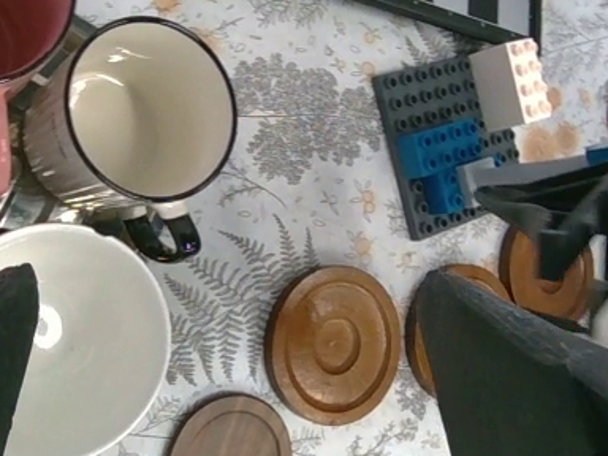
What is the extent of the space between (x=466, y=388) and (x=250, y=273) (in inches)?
13.00

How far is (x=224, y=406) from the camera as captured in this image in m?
0.430

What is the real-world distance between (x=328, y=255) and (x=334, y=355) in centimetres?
6.9

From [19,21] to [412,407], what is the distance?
1.251 feet

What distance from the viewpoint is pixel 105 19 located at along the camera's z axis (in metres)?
0.400

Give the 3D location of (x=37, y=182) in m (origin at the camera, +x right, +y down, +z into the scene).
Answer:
(-0.152, -0.025, 0.373)

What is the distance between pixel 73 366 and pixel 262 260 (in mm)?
151

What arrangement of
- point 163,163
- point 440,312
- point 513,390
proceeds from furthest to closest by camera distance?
point 163,163
point 440,312
point 513,390

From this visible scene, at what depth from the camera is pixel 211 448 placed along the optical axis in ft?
1.393

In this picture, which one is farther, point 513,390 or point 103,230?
point 103,230

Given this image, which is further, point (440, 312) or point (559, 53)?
point (559, 53)

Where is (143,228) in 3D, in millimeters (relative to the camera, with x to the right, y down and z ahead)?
(-87, 0, 361)

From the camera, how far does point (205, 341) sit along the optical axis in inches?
16.97

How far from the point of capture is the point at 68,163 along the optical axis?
0.311m

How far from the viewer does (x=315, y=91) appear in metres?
0.486

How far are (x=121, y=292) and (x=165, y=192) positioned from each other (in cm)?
5.7

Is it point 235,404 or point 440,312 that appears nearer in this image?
point 440,312

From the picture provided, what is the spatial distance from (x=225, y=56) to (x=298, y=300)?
16.9 centimetres

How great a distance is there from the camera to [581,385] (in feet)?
0.291

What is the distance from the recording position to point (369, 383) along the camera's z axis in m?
0.490

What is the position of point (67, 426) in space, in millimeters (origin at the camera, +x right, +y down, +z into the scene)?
(-113, 94, 315)

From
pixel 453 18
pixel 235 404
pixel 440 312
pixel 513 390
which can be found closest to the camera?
pixel 513 390

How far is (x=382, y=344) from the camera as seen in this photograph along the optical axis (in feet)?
1.635
